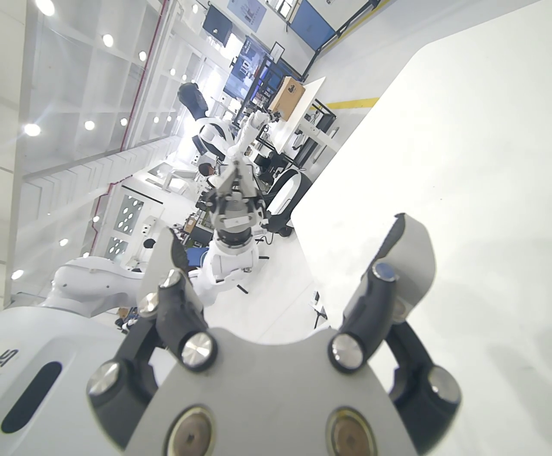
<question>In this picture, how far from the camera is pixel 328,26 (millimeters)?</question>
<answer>3561</answer>
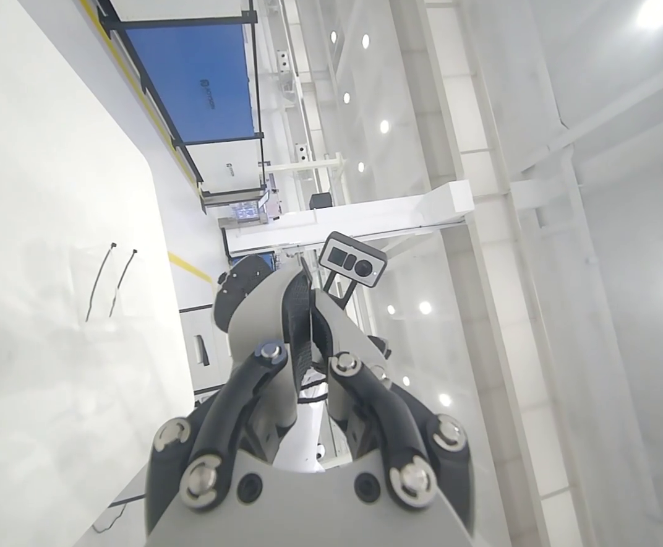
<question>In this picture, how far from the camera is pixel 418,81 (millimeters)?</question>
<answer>3807</answer>
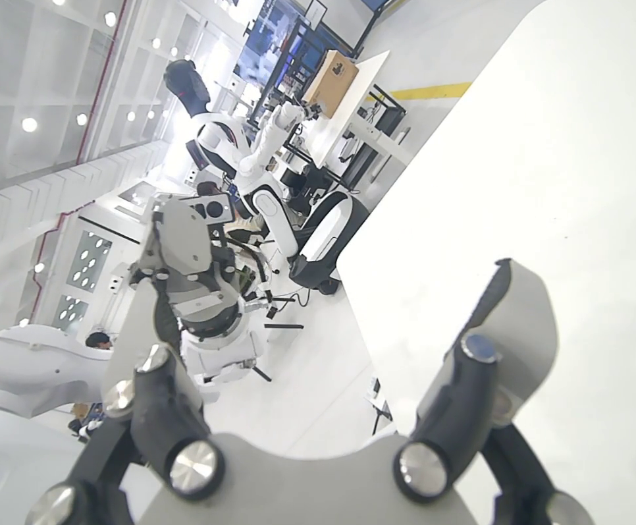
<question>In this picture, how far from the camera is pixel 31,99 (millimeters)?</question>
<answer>3787</answer>
